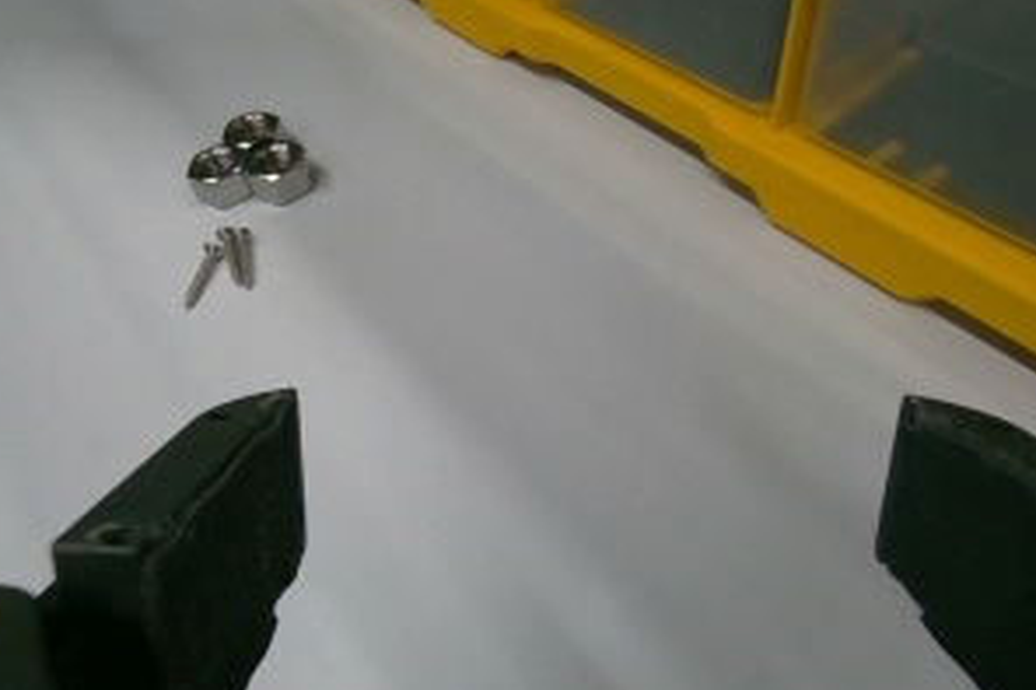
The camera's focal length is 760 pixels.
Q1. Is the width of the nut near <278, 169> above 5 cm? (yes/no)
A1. No.

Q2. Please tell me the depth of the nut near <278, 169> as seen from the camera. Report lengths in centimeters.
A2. 26.4 cm or so.

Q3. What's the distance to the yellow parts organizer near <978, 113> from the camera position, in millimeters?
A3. About 185 mm from the camera.

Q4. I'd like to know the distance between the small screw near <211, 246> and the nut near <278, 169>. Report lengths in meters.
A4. Around 0.035 m.

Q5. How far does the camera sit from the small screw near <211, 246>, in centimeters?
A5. It's roughly 25.7 cm from the lens.

